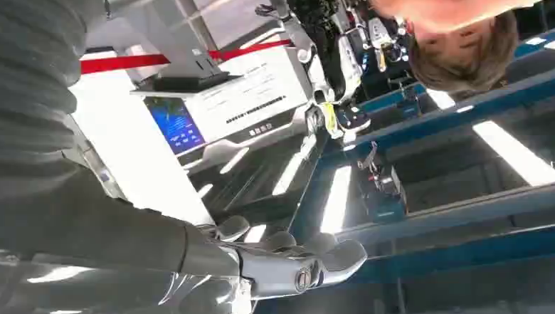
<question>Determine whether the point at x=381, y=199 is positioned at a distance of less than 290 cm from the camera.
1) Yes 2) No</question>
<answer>1</answer>
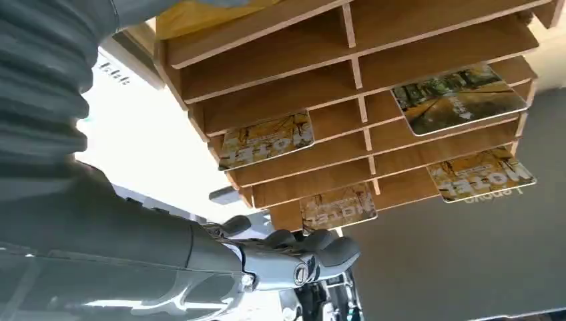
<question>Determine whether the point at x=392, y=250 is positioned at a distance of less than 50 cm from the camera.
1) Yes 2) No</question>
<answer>1</answer>
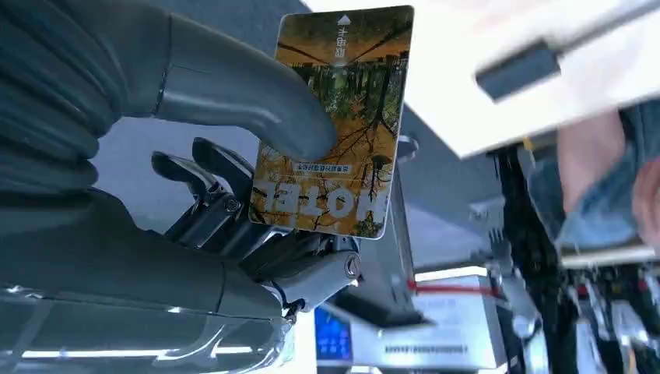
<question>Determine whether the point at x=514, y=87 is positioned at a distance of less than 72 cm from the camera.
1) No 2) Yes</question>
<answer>2</answer>
